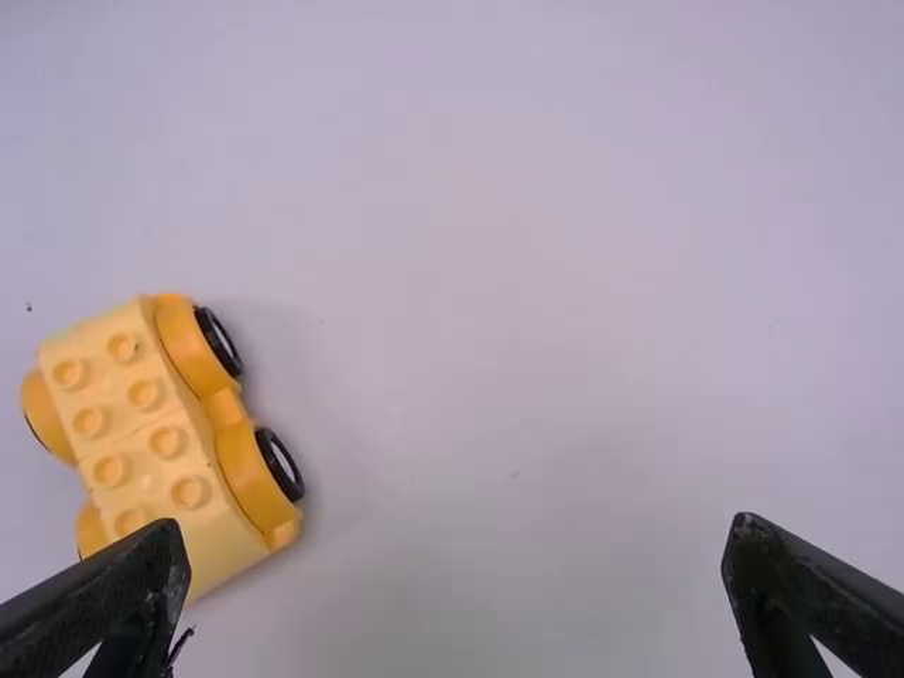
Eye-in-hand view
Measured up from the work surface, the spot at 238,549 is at 0.03 metres.
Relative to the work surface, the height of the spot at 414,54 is 0.00 metres.
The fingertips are 0.10 metres off the work surface.
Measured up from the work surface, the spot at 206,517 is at 0.04 metres.
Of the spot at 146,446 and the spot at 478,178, the spot at 146,446 is higher.
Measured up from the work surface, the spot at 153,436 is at 0.04 metres.
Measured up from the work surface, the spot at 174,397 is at 0.04 metres.
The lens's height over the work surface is 0.20 metres.
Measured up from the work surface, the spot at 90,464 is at 0.04 metres.
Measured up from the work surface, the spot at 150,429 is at 0.04 metres.
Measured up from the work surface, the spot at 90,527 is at 0.03 metres.
